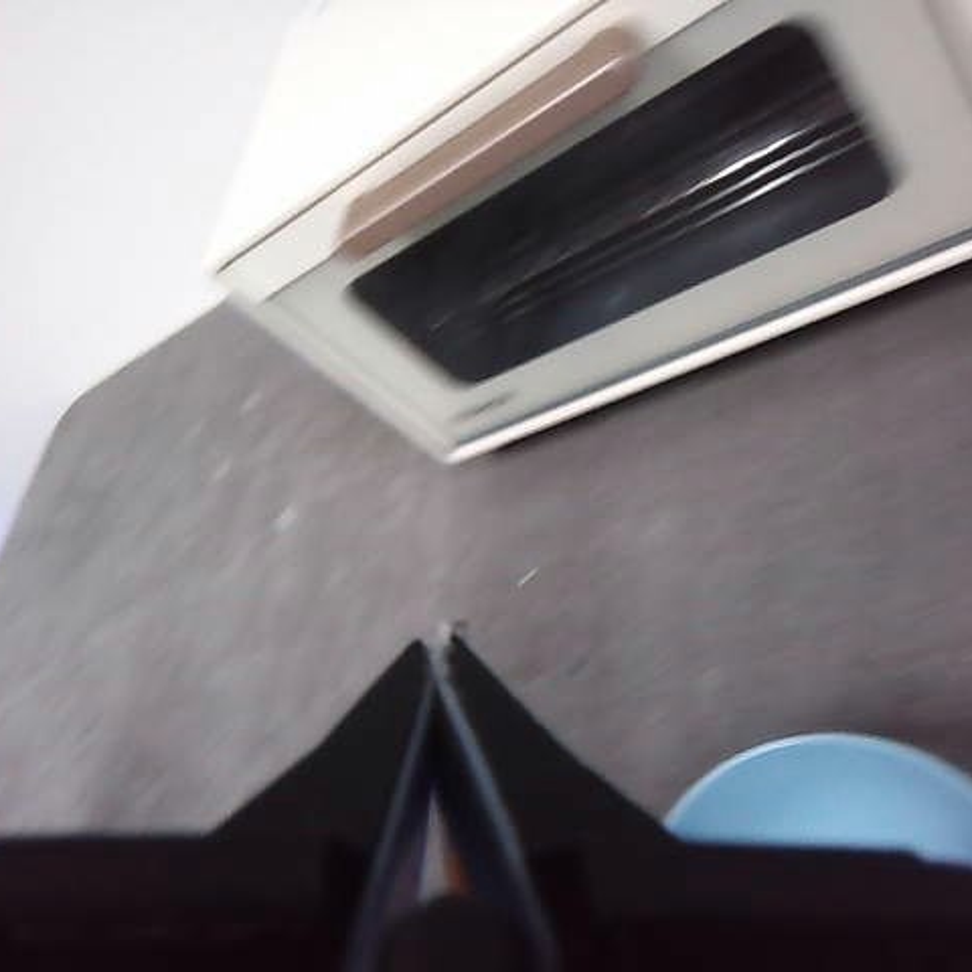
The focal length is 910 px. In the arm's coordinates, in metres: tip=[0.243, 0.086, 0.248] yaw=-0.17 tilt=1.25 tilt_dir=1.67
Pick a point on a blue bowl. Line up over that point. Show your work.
Blue bowl: at (829, 788)
Going straight down, the gripper lands: below the image
Offset right in the image ≈ 0.001 m
Offset up in the image ≈ 0.056 m
Image right, in the arm's axes = (cos(yaw), sin(yaw)) = (cos(-0.17), sin(-0.17)) = (0.986, -0.169)
Image up, in the arm's axes = (-sin(yaw), cos(yaw)) = (0.169, 0.986)
Move = offset right × image right + offset up × image up = 0.001 × (0.986, -0.169) + 0.056 × (0.169, 0.986) = (0.010, 0.055) m
New position = tip + move = (0.243, 0.086) + (0.010, 0.055) = (0.253, 0.141) m
Length of the move = √(0.010² + 0.055²) = 0.056 m
Lined up before moving (within 0.02 m)? 0.056 ≥ 0.02, so no
